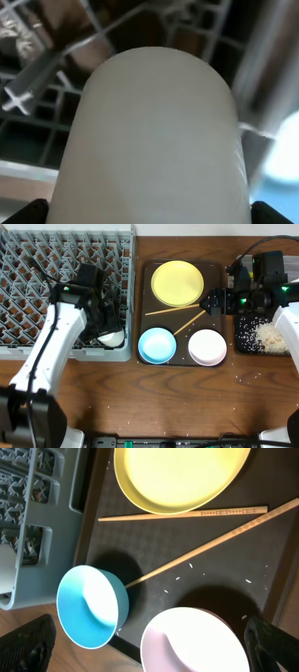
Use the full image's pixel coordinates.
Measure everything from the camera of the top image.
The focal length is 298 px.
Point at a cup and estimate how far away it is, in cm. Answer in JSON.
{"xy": [148, 174], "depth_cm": 7.4}
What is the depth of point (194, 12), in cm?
19.1
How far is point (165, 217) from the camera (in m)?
0.07
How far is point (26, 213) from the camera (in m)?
0.08
